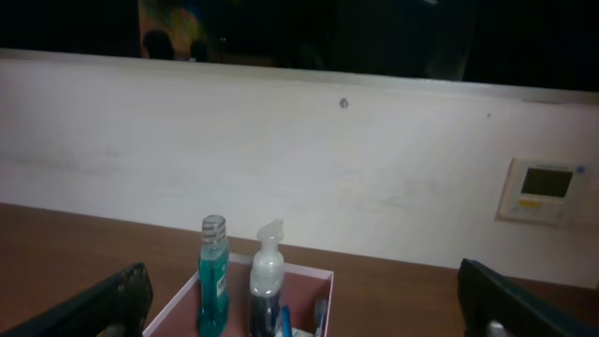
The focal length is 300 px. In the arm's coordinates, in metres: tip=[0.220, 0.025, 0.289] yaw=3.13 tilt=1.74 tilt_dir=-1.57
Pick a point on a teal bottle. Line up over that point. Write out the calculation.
Teal bottle: at (212, 319)
Going straight down, the gripper lands: below the image
Error right in the image ≈ -0.098 m
Error up in the image ≈ 0.273 m
Image right, in the arm's axes = (cos(yaw), sin(yaw)) = (cos(3.13), sin(3.13)) = (-1.000, 0.012)
Image up, in the arm's axes = (-sin(yaw), cos(yaw)) = (-0.012, -1.000)
Move = error right × image right + error up × image up = -0.098 × (-1.000, 0.012) + 0.273 × (-0.012, -1.000) = (0.095, -0.274) m
Goal = tip + move = (0.220, 0.025) + (0.095, -0.274) = (0.315, -0.249) m
Length of the move = √(0.095² + (-0.274)²) = 0.290 m
Lined up before the move (within 0.02 m)? 0.290 ≥ 0.02, so no
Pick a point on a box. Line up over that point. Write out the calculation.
Box: at (306, 281)
Going straight down, the gripper lands: below the image
Error right in the image ≈ 0.032 m
Error up in the image ≈ 0.326 m
Image right, in the arm's axes = (cos(yaw), sin(yaw)) = (cos(3.13), sin(3.13)) = (-1.000, 0.012)
Image up, in the arm's axes = (-sin(yaw), cos(yaw)) = (-0.012, -1.000)
Move = error right × image right + error up × image up = 0.032 × (-1.000, 0.012) + 0.326 × (-0.012, -1.000) = (-0.036, -0.326) m
Goal = tip + move = (0.220, 0.025) + (-0.036, -0.326) = (0.184, -0.301) m
Length of the move = √((-0.036)² + (-0.326)²) = 0.328 m
Lined up before the move (within 0.02 m)? 0.328 ≥ 0.02, so no
